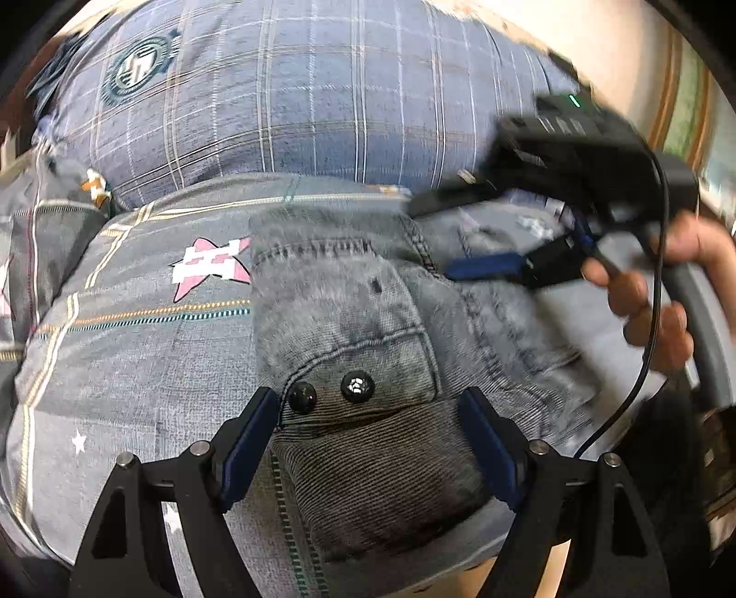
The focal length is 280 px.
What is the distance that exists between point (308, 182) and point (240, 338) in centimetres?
29.5

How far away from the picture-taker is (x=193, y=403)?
13.0 centimetres

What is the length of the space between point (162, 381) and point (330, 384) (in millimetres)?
109

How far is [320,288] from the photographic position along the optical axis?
0.14 metres

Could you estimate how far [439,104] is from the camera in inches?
15.46

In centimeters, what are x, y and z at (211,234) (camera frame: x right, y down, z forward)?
(-15.4, -7.9, 24.6)

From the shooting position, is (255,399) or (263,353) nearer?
(255,399)

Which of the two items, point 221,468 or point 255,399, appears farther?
point 255,399

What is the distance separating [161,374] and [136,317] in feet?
0.21

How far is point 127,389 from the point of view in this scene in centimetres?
12.4

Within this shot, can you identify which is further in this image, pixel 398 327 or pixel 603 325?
pixel 603 325

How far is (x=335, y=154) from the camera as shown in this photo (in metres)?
0.40

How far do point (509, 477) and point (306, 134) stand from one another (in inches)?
18.10

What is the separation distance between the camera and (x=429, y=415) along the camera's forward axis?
11.0 cm

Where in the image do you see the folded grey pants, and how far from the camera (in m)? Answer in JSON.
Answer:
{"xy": [368, 331], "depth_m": 0.128}

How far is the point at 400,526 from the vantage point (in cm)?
8.5

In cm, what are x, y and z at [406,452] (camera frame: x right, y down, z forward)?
(1.6, 5.4, 10.0)

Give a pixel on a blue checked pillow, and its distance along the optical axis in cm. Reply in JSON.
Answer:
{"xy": [285, 106], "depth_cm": 33.1}

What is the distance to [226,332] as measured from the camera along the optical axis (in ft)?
0.55

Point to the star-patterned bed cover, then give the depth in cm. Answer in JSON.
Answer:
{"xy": [138, 359], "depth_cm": 14.0}
